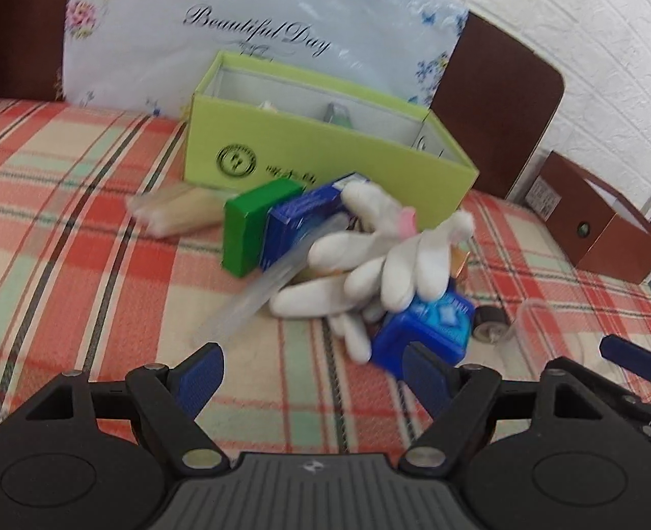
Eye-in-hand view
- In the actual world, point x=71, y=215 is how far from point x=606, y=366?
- Point x=606, y=366 lies at a distance from point x=71, y=215 of about 58.5 cm.
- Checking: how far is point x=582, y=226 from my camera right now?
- From where the picture was taken, point x=582, y=226 is about 47.5 cm away.
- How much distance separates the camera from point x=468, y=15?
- Looking through the camera, point x=468, y=15 is about 37.8 cm away.
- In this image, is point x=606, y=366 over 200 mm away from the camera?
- yes
